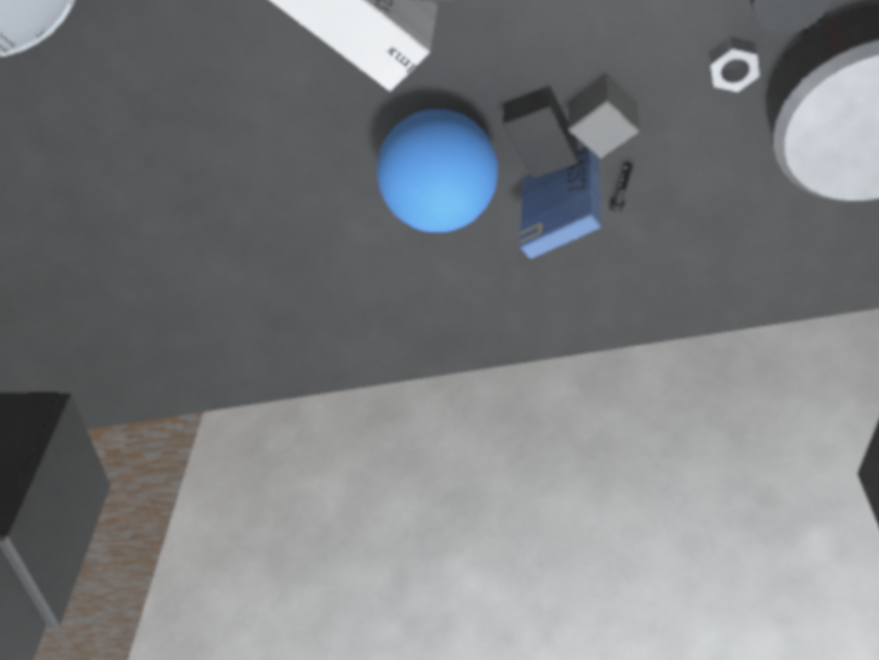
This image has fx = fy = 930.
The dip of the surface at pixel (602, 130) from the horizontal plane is 0 degrees.
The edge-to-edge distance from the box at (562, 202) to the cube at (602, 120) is 0.9 cm.
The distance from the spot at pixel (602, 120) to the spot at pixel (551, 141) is 2.8 cm.
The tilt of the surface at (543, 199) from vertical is 0 degrees.
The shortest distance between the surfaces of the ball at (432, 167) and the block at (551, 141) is 0.9 cm.
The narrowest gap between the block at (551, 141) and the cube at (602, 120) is 0.4 cm.
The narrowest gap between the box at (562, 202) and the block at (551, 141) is 0.4 cm.
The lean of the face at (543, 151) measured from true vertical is 90 degrees.
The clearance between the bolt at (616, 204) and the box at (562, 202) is 1.2 cm.
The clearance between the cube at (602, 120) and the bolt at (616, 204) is 2.2 cm.
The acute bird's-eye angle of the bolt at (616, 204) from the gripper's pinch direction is 83 degrees.
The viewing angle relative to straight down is 50 degrees.
